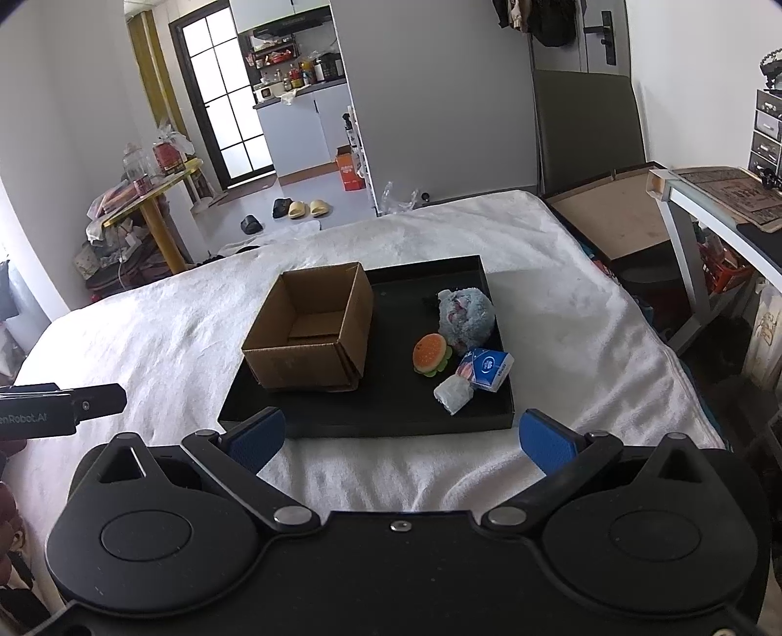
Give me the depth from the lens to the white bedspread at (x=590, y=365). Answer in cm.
~42.9 cm
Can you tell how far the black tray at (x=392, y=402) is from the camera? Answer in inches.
~18.1 in
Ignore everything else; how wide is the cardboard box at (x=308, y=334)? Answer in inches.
~6.8 in
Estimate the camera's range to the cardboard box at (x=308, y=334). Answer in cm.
~57.2 cm
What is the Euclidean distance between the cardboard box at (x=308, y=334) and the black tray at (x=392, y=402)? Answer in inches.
~7.8 in
